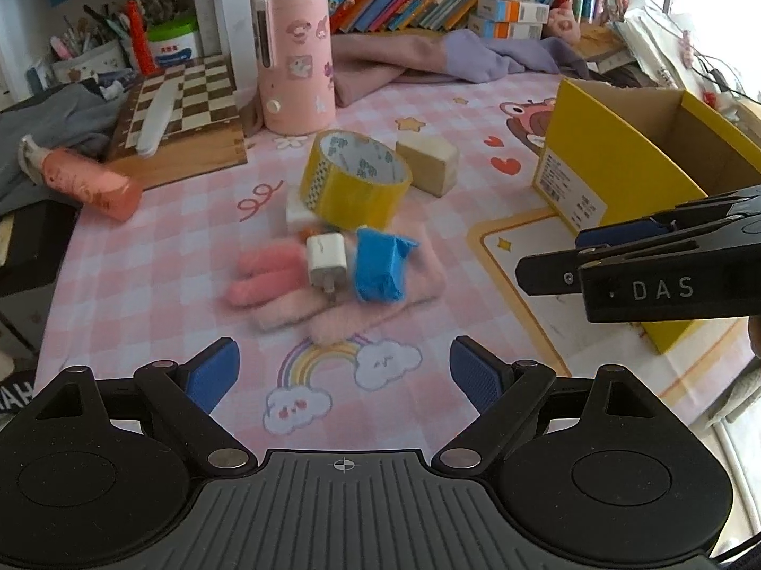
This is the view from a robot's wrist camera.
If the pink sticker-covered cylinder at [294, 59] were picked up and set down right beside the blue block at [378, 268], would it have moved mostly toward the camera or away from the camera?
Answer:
Toward the camera
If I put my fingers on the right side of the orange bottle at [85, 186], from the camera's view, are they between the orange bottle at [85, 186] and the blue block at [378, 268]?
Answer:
Yes
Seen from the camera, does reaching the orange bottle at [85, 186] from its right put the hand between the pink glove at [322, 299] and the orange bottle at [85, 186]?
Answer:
Yes
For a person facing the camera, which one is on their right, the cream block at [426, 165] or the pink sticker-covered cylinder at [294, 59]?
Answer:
The pink sticker-covered cylinder
